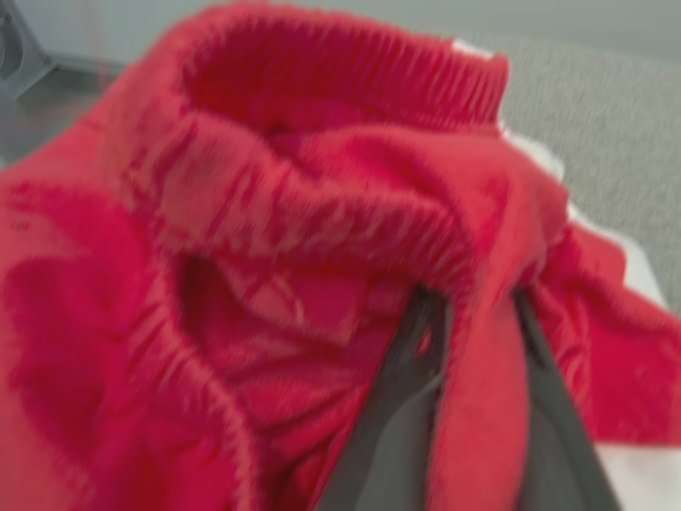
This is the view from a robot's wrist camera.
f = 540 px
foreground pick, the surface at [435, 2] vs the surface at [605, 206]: The surface at [605, 206]
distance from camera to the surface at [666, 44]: 49.6 centimeters
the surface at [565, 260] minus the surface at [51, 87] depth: -78.9 centimeters
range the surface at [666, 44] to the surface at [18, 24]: 84.3 centimeters
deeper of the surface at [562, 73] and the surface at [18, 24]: The surface at [18, 24]
